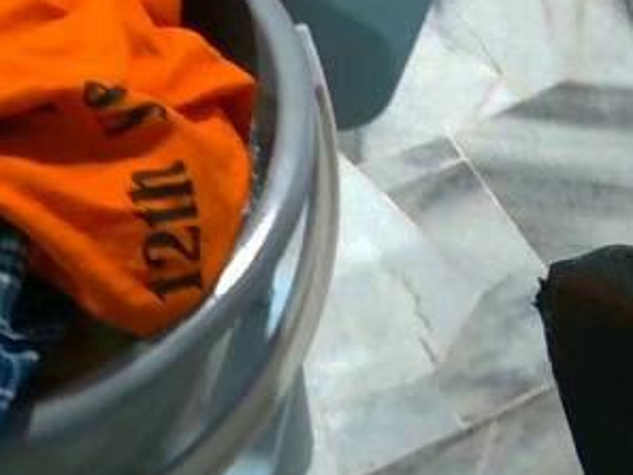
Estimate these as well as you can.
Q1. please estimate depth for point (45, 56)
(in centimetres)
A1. Around 28 centimetres.

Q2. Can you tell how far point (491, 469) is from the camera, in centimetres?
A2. Estimated at 89 centimetres.

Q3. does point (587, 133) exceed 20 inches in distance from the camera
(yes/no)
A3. Yes.

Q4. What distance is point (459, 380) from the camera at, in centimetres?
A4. The depth is 94 centimetres.

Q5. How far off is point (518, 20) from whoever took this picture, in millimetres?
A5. 1303 millimetres, roughly.

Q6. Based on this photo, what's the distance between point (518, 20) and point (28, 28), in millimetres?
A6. Estimated: 1108 millimetres.

